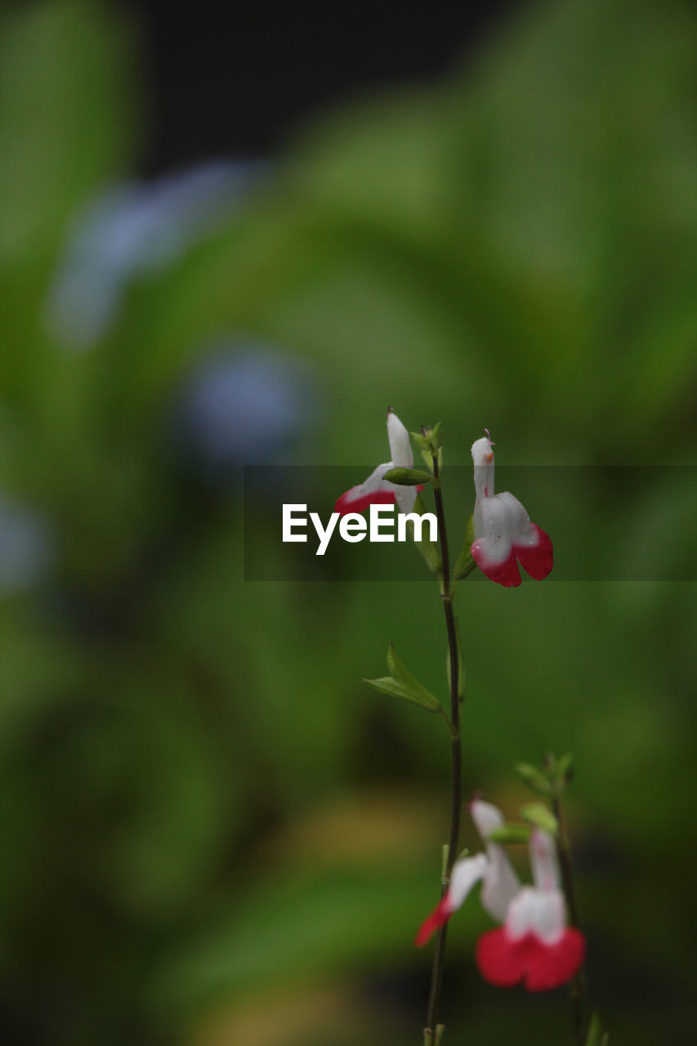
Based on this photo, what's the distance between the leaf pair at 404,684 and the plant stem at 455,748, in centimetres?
2.3 centimetres
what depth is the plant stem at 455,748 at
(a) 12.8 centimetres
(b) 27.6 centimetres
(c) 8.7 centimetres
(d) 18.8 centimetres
b
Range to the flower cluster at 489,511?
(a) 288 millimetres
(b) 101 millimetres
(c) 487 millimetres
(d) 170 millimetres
a
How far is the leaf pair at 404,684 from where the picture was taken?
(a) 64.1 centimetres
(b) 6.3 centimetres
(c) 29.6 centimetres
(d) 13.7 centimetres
c
